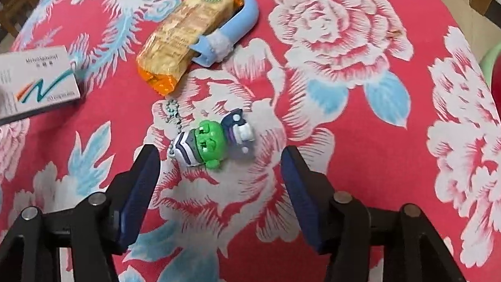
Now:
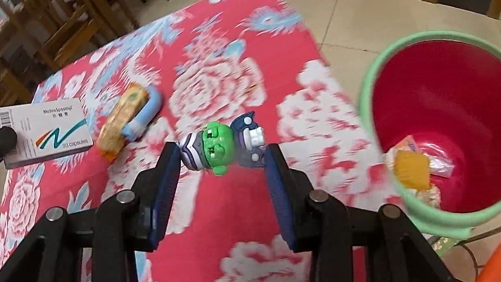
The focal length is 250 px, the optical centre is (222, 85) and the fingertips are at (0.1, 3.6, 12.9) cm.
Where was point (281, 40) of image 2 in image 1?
out of view
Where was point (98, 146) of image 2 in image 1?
[139, 66]
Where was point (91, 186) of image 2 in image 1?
[115, 131]
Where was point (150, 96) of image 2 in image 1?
[244, 2]
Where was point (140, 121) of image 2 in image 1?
[228, 36]
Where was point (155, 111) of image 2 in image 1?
[249, 27]
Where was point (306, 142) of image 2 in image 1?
[460, 126]
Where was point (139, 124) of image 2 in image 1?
[227, 40]
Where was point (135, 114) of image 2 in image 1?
[218, 24]
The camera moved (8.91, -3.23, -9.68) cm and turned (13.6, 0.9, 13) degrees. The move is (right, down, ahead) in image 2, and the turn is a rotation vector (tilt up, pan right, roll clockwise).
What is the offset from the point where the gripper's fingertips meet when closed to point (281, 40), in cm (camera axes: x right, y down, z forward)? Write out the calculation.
In image 1: out of view, so can't triangulate
Depth ~ 29.4 cm
Right of the camera ~ 7.1 cm
Down from the camera ~ -5.5 cm
Offset = (right, down, depth) - fingertips = (7.1, -5.5, 29.4) - (0.1, 3.6, 12.9) = (7.0, -9.1, 16.5) cm
Between the fingers? no
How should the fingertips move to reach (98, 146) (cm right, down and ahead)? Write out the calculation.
In image 1: (139, 66)
Lens distortion: too large to triangulate
Depth ~ 26.7 cm
Right of the camera ~ -15.0 cm
Down from the camera ~ 7.3 cm
Offset = (right, down, depth) - fingertips = (-15.0, 7.3, 26.7) - (0.1, 3.6, 12.9) = (-15.1, 3.7, 13.8) cm
Between the fingers? no
